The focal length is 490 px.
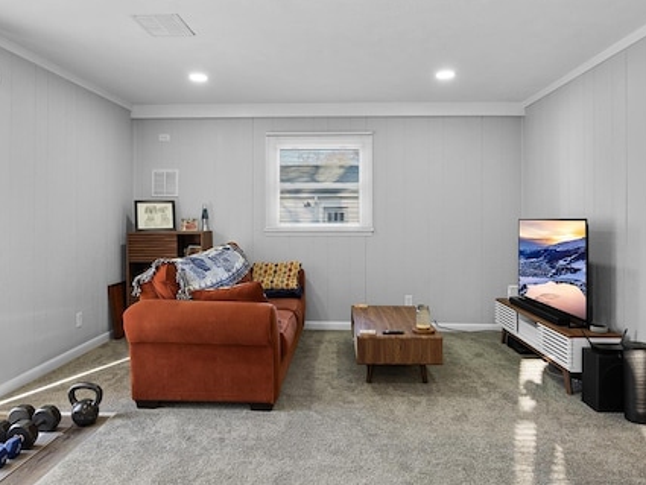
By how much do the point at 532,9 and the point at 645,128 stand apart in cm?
108

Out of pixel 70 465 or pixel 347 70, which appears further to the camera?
pixel 347 70

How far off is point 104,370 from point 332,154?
320cm

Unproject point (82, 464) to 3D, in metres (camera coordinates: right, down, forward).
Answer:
(-1.20, 1.11, 2.41)

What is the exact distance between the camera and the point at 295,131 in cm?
546

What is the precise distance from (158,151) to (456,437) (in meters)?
4.38

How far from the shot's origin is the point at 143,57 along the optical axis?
12.5 ft

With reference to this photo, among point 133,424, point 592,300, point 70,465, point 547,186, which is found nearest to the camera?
point 70,465

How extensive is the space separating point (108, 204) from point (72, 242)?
0.79 meters

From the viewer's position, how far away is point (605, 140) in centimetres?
369

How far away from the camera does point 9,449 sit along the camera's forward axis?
2.43m

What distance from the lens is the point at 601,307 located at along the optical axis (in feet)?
12.7

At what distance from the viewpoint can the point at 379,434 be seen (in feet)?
9.14

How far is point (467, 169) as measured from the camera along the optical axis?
5.44 m

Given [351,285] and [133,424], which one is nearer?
[133,424]

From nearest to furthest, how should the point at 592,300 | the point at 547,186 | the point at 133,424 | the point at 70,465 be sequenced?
the point at 70,465, the point at 133,424, the point at 592,300, the point at 547,186

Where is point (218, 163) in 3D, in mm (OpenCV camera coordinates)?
(-1194, -898, 5508)

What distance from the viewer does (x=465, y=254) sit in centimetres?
546

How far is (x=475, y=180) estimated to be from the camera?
5439 millimetres

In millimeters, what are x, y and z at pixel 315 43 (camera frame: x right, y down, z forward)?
(-57, -1441, 3520)

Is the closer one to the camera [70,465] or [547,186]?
[70,465]

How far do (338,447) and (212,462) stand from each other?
0.66 metres

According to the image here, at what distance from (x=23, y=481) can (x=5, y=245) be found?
1789 mm
